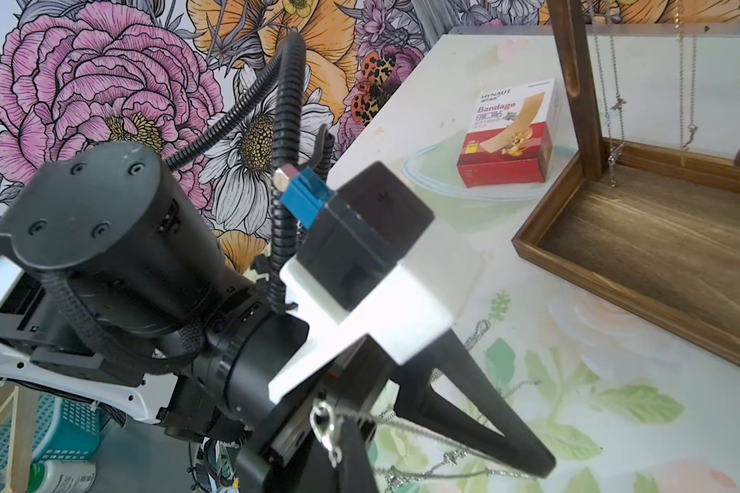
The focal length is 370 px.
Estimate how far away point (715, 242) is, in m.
0.337
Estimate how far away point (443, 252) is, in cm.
11.1
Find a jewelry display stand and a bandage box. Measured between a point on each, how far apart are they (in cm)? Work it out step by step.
Jewelry display stand: pixel (730, 249), depth ≈ 32.8 cm
Bandage box: pixel (506, 150), depth ≈ 47.7 cm
Offset across the image ≈ 17.0 cm
Depth offset = 47.7 − 32.8 = 14.9 cm
Total distance = √(offset across the image² + depth offset²) = √(17.0² + 14.9²) = 22.6 cm
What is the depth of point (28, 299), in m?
0.217
